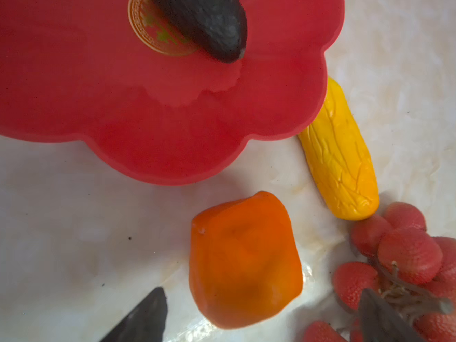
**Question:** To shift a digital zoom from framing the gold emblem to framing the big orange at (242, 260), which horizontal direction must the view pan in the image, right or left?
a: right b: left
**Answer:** a: right

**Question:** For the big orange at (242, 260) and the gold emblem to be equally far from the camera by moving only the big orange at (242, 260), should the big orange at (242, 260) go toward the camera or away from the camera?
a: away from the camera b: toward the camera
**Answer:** a: away from the camera

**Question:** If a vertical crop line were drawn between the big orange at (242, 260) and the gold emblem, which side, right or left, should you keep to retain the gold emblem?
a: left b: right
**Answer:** a: left

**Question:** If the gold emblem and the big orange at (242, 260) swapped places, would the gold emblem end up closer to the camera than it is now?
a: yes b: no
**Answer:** a: yes

